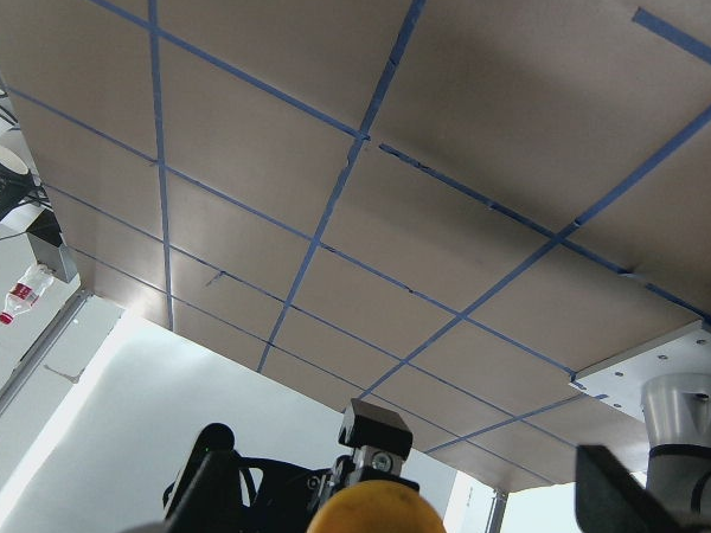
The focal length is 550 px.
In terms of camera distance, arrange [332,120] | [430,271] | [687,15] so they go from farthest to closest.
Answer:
[430,271]
[332,120]
[687,15]

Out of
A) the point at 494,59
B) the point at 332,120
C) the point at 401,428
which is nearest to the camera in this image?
the point at 401,428

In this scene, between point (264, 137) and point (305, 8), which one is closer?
point (305, 8)

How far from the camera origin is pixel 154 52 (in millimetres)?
594

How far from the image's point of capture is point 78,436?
2.260 metres

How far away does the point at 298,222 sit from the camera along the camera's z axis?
76.3 centimetres

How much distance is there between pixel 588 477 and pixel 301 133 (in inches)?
20.81

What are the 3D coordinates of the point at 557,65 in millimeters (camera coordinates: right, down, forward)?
(160, -159, 433)

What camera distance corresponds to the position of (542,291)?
0.685m

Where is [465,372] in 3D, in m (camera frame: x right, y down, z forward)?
(0.190, 0.184, 0.956)

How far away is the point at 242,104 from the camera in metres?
0.611

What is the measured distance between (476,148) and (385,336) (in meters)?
0.495

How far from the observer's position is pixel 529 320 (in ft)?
2.451

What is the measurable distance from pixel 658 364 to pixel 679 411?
0.200 feet

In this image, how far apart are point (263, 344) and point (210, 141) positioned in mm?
626

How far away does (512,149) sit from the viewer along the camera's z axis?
1.705ft

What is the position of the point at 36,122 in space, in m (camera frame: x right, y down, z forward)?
(-0.466, -0.210, 0.807)

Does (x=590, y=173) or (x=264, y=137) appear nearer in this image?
(x=590, y=173)

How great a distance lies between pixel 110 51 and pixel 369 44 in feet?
1.051

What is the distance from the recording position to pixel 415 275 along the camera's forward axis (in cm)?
76.2

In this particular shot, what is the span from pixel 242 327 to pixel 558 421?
0.655 metres

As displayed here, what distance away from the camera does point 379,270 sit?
31.04 inches

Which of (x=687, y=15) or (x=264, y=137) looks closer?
(x=687, y=15)
